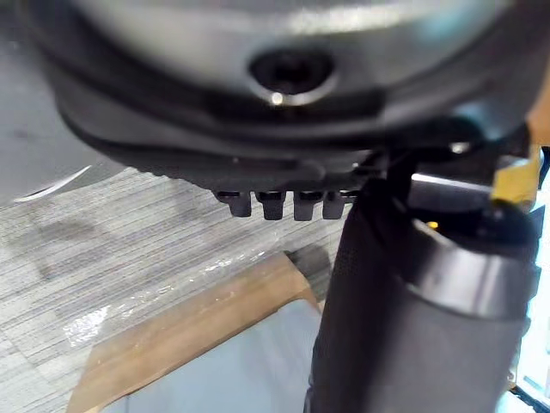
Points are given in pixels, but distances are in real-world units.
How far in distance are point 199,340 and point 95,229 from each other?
36.4 centimetres

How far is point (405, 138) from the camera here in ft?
0.171

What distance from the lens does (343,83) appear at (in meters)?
0.046

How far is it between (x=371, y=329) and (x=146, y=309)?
0.754 metres

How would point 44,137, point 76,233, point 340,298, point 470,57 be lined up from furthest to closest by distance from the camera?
point 76,233, point 44,137, point 340,298, point 470,57

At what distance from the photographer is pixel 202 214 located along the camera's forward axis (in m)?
0.695

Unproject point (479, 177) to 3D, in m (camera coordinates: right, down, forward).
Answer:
(0.037, -0.008, 0.049)

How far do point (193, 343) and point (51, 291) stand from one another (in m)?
0.406

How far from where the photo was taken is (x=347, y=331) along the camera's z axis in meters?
0.063

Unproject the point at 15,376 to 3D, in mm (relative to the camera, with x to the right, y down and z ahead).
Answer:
(-737, 421, 681)

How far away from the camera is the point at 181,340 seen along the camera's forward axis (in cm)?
55.5

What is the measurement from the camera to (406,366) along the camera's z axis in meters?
0.053

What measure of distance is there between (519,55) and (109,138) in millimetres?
81

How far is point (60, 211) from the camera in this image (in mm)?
577

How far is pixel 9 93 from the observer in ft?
0.319

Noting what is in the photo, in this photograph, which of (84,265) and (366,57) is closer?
(366,57)

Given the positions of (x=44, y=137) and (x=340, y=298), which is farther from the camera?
(x=44, y=137)

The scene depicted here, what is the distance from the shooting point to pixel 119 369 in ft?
1.786

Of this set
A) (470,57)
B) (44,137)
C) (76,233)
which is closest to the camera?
(470,57)

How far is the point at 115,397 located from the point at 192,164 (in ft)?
2.040

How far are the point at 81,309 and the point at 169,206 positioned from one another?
360 millimetres

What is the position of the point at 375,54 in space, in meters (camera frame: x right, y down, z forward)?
(0.015, -0.028, 0.044)

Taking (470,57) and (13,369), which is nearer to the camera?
(470,57)
